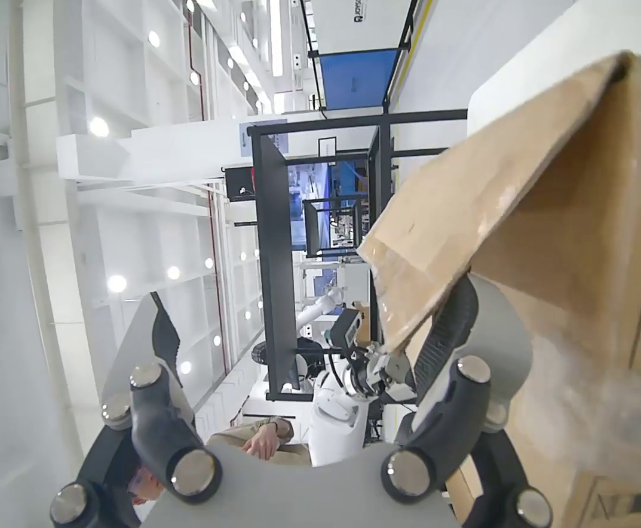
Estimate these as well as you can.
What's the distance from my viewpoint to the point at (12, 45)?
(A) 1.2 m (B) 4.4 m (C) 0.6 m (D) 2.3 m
(D) 2.3 m
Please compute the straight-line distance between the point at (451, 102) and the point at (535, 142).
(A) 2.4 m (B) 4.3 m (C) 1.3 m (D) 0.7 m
(A) 2.4 m
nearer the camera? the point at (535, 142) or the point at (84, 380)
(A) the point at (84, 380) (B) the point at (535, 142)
(B) the point at (535, 142)
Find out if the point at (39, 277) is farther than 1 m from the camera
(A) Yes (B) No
(A) Yes
